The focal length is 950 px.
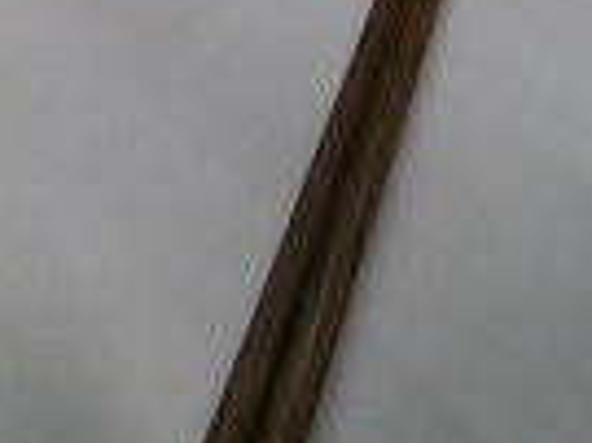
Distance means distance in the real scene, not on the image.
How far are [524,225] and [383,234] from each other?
0.069 feet

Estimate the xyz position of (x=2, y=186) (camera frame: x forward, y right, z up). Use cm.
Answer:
(15.2, -4.8, 0.6)

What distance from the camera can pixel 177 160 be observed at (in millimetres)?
154

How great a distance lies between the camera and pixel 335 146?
154mm

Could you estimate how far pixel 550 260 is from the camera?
5.73 inches

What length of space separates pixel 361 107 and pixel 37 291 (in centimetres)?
6.0

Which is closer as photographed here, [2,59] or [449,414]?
[449,414]

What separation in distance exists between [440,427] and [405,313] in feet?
0.06

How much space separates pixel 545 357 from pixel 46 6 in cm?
10.5

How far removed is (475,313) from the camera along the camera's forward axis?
141 mm

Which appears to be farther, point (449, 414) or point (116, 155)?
point (116, 155)

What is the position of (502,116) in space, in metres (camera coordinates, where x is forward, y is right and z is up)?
(0.159, 0.033, 0.017)

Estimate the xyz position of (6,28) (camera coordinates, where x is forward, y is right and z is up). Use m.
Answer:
(0.169, -0.054, 0.036)

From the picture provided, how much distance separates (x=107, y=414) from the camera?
133mm

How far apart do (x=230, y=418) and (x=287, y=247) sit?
2.8 cm

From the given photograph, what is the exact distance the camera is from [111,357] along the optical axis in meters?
0.14

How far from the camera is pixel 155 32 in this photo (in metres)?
0.17

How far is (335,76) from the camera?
0.535 ft

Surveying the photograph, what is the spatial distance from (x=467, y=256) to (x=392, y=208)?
0.01 meters

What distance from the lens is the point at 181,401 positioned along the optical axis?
0.13m
